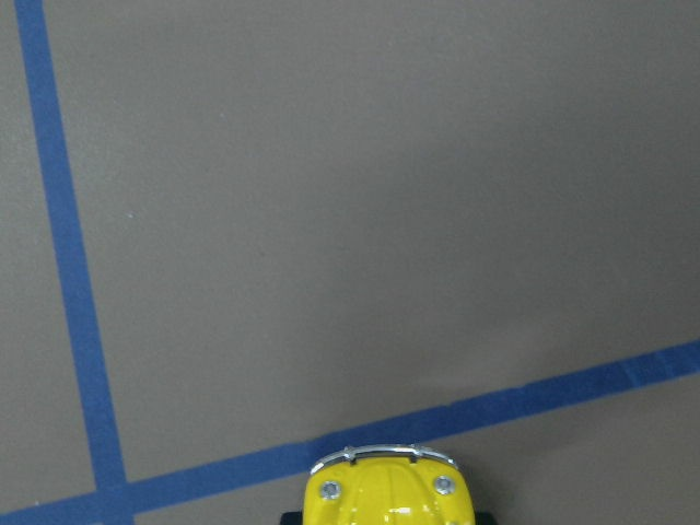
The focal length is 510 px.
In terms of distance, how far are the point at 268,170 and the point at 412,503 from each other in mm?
117

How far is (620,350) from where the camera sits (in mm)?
171

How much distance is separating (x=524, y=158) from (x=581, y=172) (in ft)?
0.07

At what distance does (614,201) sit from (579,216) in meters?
0.01

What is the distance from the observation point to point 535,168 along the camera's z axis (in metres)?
0.18

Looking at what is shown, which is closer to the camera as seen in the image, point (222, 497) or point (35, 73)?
point (222, 497)

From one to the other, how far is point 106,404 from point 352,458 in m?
0.09

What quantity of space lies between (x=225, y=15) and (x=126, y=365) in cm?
13.2

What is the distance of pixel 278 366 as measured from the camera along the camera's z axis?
0.17 m

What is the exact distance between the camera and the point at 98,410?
0.562 feet

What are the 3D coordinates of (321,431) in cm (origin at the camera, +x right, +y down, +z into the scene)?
(-1.0, 5.6, 16.9)

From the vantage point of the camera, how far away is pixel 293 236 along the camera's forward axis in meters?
0.18

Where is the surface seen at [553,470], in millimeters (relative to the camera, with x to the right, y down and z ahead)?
(67, 67, 166)

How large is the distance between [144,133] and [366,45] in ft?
0.29

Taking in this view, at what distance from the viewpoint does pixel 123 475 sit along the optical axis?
0.17m

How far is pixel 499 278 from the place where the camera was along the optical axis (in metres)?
0.17

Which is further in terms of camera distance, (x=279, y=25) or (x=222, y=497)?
(x=279, y=25)

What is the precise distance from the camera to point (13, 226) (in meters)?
0.18

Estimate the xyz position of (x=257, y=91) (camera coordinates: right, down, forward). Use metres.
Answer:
(-0.034, -0.063, 0.185)

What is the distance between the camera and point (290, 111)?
0.18 m
